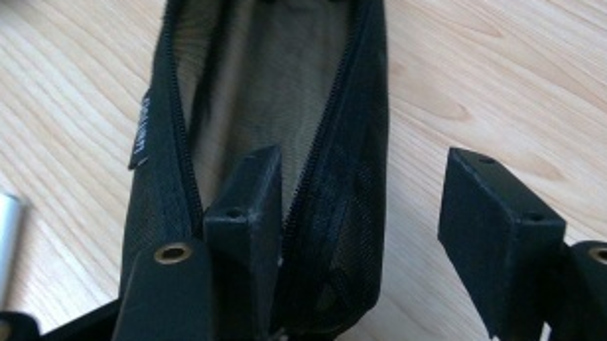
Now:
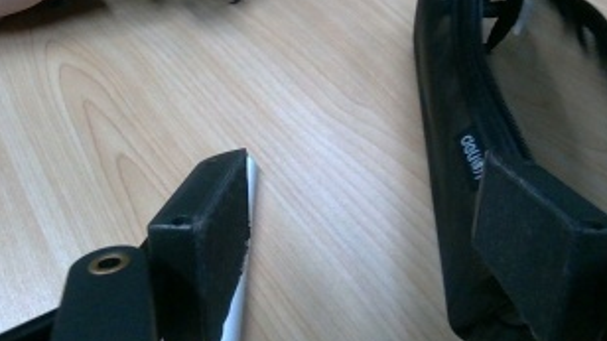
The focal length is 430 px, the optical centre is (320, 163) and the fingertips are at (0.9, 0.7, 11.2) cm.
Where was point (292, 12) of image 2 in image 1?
out of view
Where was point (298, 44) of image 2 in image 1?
[101, 30]
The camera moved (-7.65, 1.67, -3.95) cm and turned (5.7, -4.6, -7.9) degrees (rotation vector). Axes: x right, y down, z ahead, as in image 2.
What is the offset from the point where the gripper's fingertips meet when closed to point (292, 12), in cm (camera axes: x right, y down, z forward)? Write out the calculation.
Same point in image 1: out of view, so can't triangulate
Depth by eye ≈ 31.1 cm
Right of the camera = (x − centre x) × depth / focal length = (292 − 320) × 31.1 / 430 = -2.0 cm
Down from the camera = (y − centre y) × depth / focal length = (12 − 163) × 31.1 / 430 = -10.9 cm
Offset = (right, down, depth) − fingertips = (-2.0, -10.9, 31.1) − (0.9, 0.7, 11.2) = (-2.9, -11.6, 19.9) cm
If I closed now, would that point be between the fingertips? no
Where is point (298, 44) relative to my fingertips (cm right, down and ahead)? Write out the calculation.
Same point in image 1: (101, 30)
Lens distortion: small
With the camera's turn undone = (101, 30) rotated by (-5.7, 4.6, 7.9) degrees = (164, 55)
Shift in x = 164 − 298 = -134 px
Pixels from centre = 164 − 320 = -156 px
Depth = (focal length × move right − pixels from centre × move ahead) / shift = (430 × (-7.65) − (-156) × (-3.95)) / (-134) = (-3289.5 − 616.2) / (-134) = -3905.7 / (-134) = 29.1 cm
Right of the camera = (x − centre x) × depth / focal length = (298 − 320) × 29.1 / 430 = -1.5 cm
Down from the camera = (y − centre y) × depth / focal length = (44 − 163) × 29.1 / 430 = -8.1 cm
Offset = (right, down, depth) − fingertips = (-1.5, -8.1, 29.1) − (0.9, 0.7, 11.2) = (-2.4, -8.8, 17.9) cm
If I closed now, would that point be between the fingertips? no
